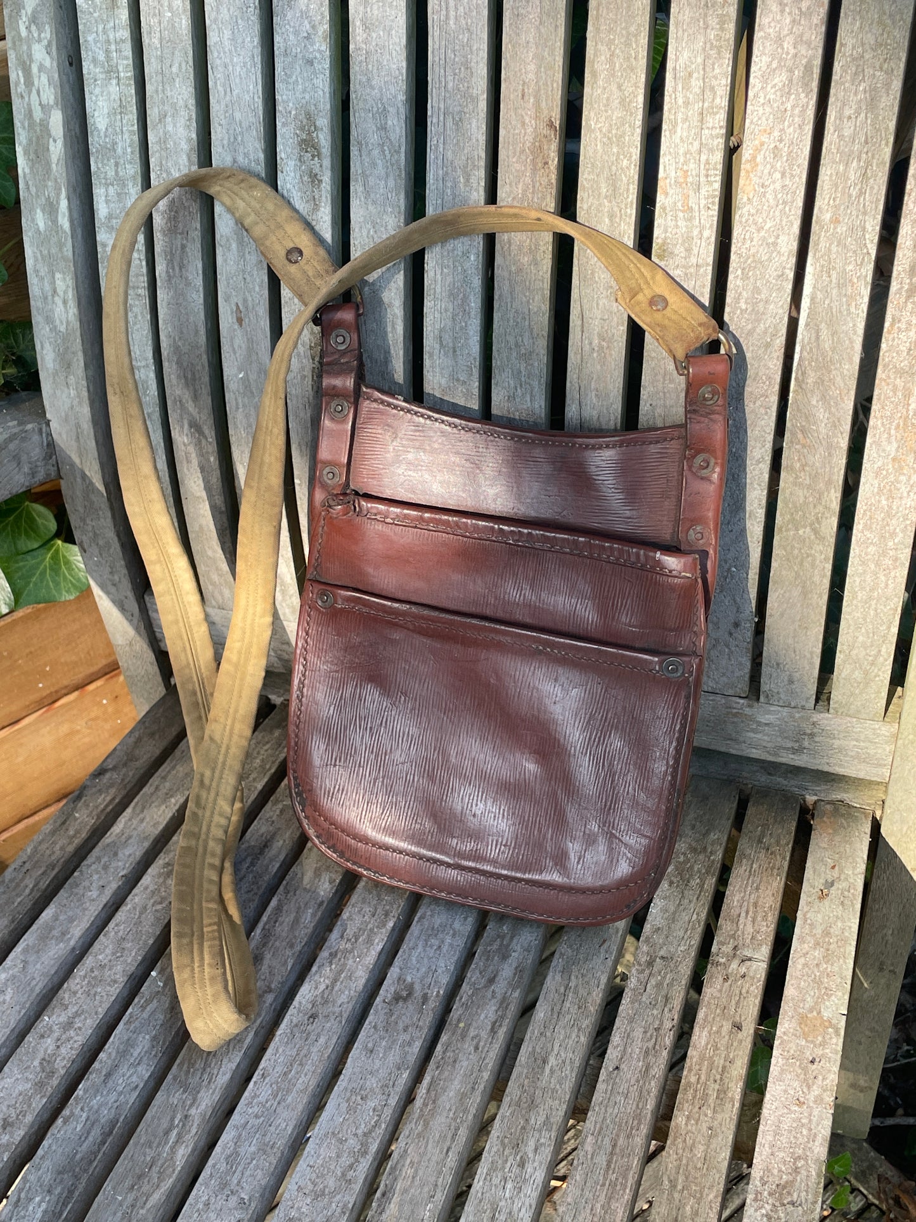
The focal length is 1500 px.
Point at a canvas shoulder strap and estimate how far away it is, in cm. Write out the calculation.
Position in the image: (255, 560)
Edge pixels: (194, 1037), (402, 230)
Size in the image = √((402 − 194)² + (1037 − 230)²) = 833 px
Real size ≈ 50.6 cm
Distance = focal length × real size / size in the image = 1500 × 50.6 / 833 = 91.1 cm
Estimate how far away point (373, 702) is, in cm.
91.7
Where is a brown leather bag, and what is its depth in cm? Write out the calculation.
Position in the image: (503, 647)
Edge pixels: (499, 427), (503, 910)
Size in the image = √((503 − 499)² + (910 − 427)²) = 483 px
Real size ≈ 28.8 cm
Distance = focal length × real size / size in the image = 1500 × 28.8 / 483 = 89.4 cm
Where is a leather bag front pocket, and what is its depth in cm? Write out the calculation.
Position in the image: (487, 756)
Edge pixels: (293, 694), (678, 812)
Size in the image = √((678 − 293)² + (812 − 694)²) = 403 px
Real size ≈ 24.0 cm
Distance = focal length × real size / size in the image = 1500 × 24.0 / 403 = 89.3 cm
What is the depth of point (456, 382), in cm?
93.0
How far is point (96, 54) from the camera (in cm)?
92.3
